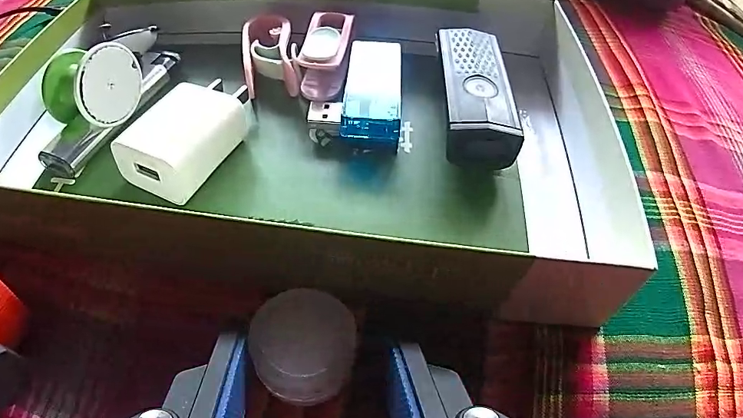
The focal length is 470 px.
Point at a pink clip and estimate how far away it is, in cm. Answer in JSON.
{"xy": [325, 44], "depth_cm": 18.2}
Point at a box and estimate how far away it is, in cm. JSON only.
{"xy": [543, 239], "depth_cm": 14.6}
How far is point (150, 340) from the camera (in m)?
0.132
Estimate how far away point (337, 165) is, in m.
0.170
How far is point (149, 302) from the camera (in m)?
0.139
